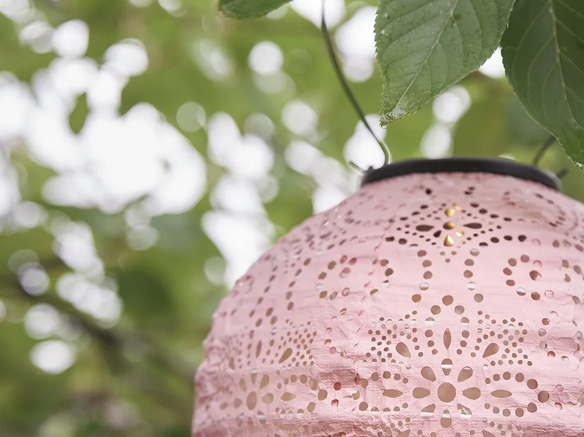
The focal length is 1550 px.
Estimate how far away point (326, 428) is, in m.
0.667
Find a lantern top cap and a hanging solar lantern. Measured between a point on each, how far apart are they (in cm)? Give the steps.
Lantern top cap: pixel (462, 168), depth ≈ 75.7 cm
Hanging solar lantern: pixel (457, 427), depth ≈ 65.2 cm
Gap across the image ≈ 12.1 cm
Depth gap = 75.7 − 65.2 = 10.5 cm
Straight-line distance = √(gap across the image² + depth gap²) = √(12.1² + 10.5²) = 16.0 cm
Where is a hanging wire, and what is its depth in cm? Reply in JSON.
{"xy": [345, 82], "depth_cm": 82.6}
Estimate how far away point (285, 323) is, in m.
0.695
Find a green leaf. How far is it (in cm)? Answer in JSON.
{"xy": [582, 68], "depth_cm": 66.7}
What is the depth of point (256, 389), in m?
0.697
